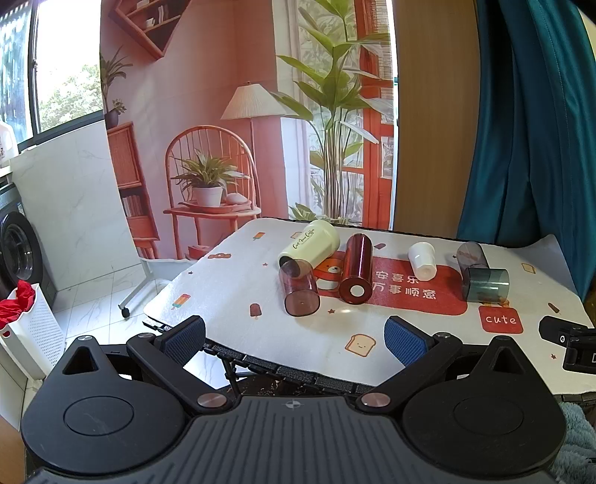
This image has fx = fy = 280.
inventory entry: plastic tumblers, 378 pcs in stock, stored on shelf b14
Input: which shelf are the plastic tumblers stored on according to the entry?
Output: they're stored on shelf b14.
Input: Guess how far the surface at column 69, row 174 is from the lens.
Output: 1251 millimetres
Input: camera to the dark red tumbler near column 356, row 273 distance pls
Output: 500 millimetres
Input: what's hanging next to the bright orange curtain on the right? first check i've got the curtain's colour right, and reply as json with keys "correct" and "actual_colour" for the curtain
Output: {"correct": false, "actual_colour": "teal"}
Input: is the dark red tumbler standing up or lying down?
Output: it's lying down on its side.
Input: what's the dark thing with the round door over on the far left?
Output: it looks like a front-loading washing machine.
